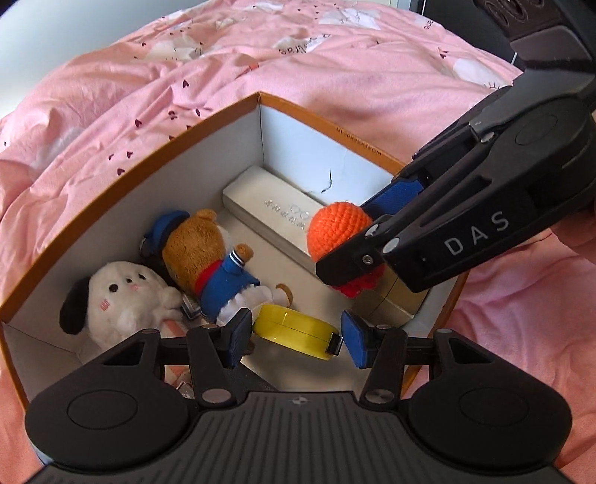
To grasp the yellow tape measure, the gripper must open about two centimetres.
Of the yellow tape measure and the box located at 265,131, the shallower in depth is the yellow tape measure.
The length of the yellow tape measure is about five centimetres.
